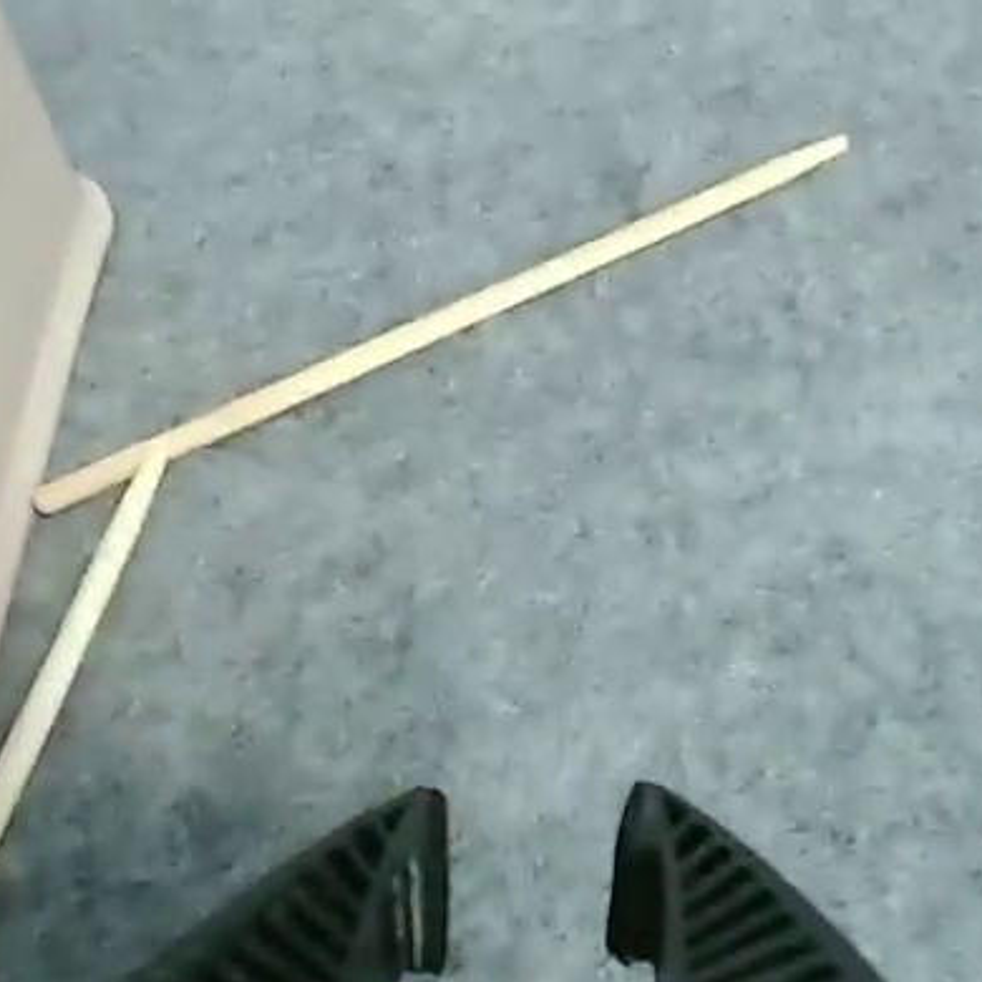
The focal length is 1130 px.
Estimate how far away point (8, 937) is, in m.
0.183
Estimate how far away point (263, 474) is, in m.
0.225
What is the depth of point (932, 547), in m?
0.209
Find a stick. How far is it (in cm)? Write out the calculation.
Position in the image: (273, 401)
Edge pixels: (36, 505), (848, 143)
Size in pixels = √((848 - 36)² + (505 - 143)²) = 889 px
Actual size ≈ 19.6 cm
Depth = focal length × actual size / size in pixels = 1130 × 19.6 / 889 = 24.9 cm
